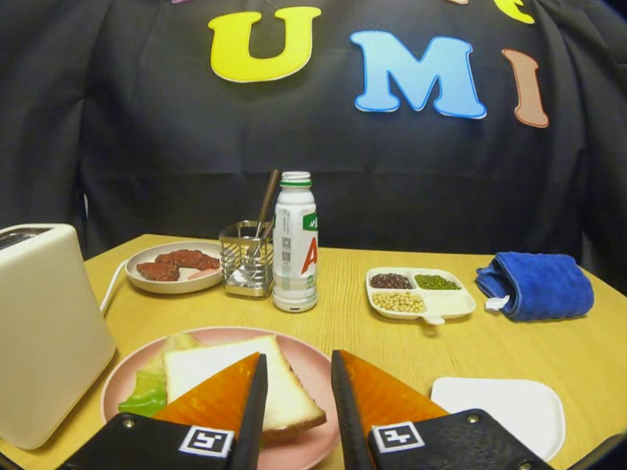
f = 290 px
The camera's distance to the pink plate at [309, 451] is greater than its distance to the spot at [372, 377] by 41 millimetres.
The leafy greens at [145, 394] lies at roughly 168 millimetres from the camera.
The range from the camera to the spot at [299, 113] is 661 millimetres.
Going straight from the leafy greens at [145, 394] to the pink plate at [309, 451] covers 136 millimetres.
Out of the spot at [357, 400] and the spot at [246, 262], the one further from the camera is the spot at [246, 262].
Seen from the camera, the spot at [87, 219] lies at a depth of 773 millimetres.
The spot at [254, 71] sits 638 millimetres from the camera.
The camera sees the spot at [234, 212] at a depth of 733 millimetres.
